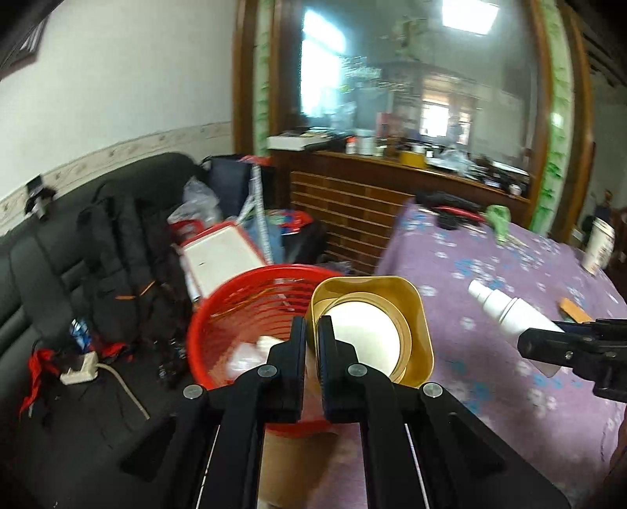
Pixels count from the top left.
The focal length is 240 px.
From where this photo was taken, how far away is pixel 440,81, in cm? 71.9
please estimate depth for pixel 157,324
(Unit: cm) 57.1
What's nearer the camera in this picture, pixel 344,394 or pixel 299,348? pixel 344,394
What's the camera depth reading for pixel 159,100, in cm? 85.6
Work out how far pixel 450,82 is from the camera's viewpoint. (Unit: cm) 69.8
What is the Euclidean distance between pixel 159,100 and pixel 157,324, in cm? 111.5
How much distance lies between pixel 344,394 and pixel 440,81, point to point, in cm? 118.2
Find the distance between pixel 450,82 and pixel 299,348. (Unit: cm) 117.6
